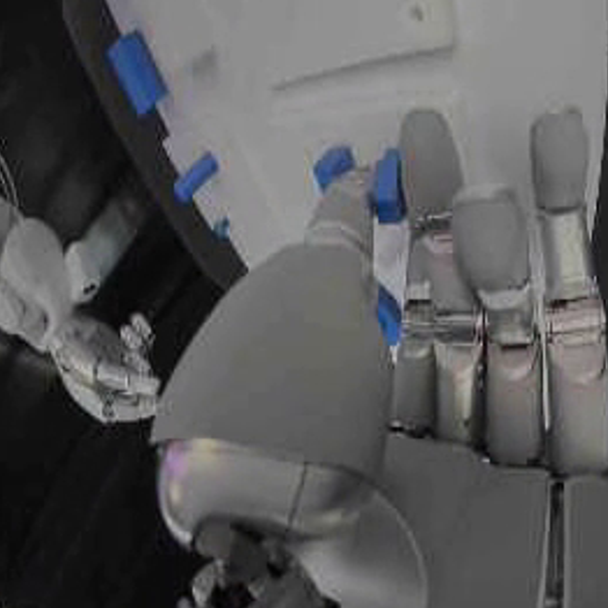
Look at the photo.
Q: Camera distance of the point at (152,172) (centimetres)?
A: 53.4
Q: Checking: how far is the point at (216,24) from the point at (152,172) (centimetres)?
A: 44.8
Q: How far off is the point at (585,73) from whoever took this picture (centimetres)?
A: 5.5
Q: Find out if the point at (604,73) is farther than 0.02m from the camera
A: Yes
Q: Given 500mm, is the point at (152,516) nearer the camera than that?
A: No
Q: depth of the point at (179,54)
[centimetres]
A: 16.0
